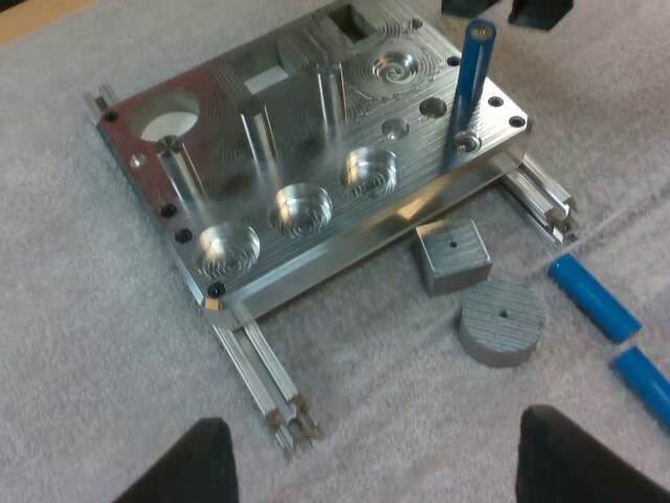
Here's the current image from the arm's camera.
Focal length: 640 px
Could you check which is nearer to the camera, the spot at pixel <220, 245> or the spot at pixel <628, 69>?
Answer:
the spot at pixel <220, 245>
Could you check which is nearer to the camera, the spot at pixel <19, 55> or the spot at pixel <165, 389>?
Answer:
the spot at pixel <165, 389>
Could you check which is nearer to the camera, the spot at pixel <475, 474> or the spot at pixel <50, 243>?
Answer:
the spot at pixel <475, 474>
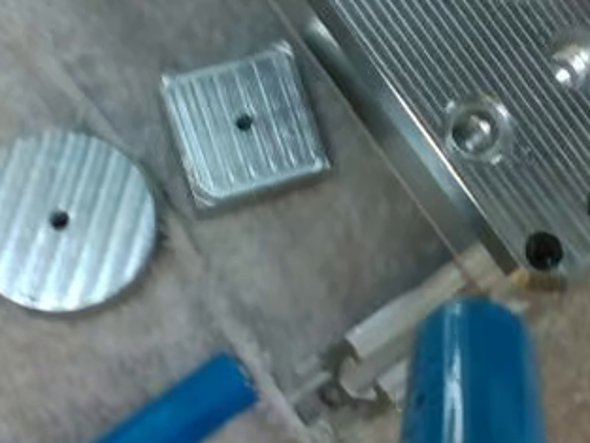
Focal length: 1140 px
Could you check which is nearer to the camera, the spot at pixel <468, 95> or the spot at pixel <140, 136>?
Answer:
the spot at pixel <468, 95>
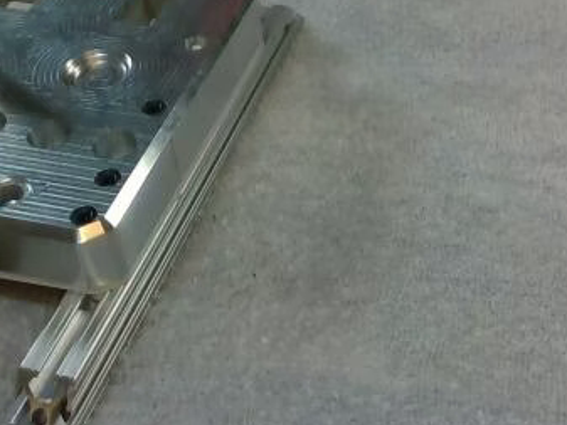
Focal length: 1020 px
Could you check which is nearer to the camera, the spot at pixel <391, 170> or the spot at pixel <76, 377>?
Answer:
the spot at pixel <76, 377>
